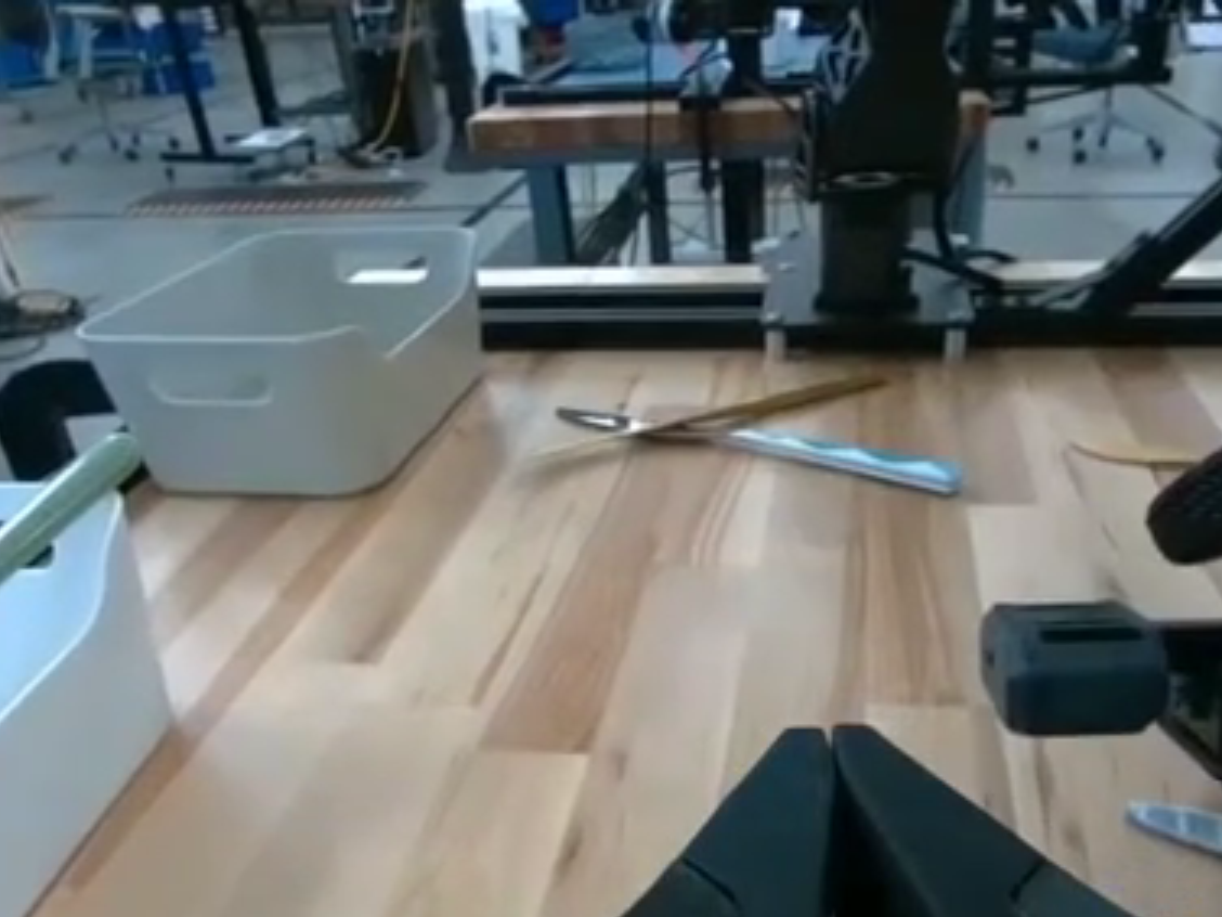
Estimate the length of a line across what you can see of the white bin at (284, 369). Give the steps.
Real size ~ 19.2 cm
Edge pixels: (99, 369), (480, 359)
Apparent size = sqrt((480 - 99)**2 + (369 - 359)**2) = 381 px
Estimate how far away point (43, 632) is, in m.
0.35
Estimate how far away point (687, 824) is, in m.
0.31
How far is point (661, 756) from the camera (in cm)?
34.0
